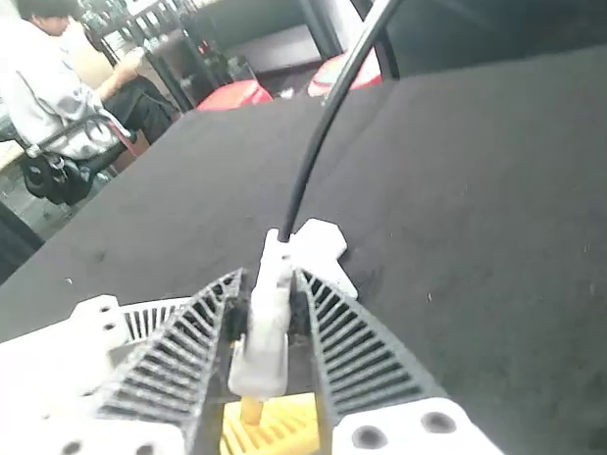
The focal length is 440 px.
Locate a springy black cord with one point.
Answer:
[326,123]

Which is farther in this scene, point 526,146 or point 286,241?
point 526,146

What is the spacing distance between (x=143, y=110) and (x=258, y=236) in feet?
5.22

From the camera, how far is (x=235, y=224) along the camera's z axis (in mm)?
432

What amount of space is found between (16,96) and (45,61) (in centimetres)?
15.0

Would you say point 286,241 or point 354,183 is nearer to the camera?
point 286,241

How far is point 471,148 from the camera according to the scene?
1.132 ft

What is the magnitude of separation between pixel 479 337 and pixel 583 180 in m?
0.12

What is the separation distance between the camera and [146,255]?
47.6 cm

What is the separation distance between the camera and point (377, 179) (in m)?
0.37

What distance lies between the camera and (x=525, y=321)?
0.736ft

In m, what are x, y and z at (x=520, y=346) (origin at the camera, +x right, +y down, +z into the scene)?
(0.104, 0.057, 0.216)

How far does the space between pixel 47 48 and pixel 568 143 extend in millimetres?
1660

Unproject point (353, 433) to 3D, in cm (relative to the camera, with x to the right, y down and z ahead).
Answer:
(0.8, 3.4, 7.4)

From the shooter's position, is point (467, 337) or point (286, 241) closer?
point (286, 241)

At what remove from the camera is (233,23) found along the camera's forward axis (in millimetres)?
2040

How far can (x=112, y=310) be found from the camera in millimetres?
162

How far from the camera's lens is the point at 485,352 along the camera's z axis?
0.22 metres
